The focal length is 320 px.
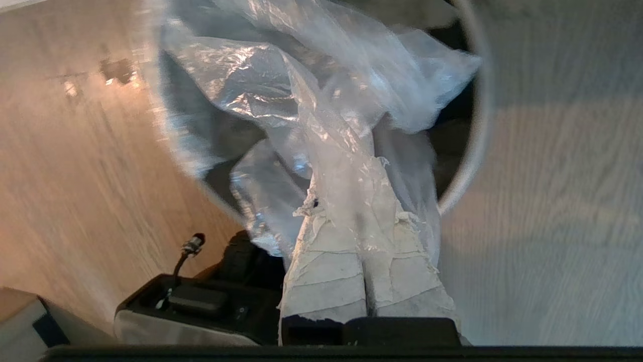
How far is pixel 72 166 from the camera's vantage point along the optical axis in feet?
2.578

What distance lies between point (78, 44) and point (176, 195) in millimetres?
338

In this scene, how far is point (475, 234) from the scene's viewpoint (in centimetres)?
51.6

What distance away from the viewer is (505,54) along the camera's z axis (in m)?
0.394

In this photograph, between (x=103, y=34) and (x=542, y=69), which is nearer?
(x=542, y=69)

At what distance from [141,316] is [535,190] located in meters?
0.596

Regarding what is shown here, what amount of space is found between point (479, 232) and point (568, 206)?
122 millimetres

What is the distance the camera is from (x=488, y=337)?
60.7 cm

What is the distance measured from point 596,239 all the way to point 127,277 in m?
1.103

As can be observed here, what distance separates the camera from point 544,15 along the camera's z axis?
36.6 cm

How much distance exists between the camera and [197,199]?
69.4cm

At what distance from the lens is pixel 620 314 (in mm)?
500

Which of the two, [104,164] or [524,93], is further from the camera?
[104,164]

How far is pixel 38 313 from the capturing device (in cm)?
122.5

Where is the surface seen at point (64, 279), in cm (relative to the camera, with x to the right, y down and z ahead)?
(-88.4, 33.0, 109.7)

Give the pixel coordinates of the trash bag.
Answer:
[321,95]

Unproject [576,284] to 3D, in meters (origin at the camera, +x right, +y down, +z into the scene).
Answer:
(0.397, 0.159, 0.501)
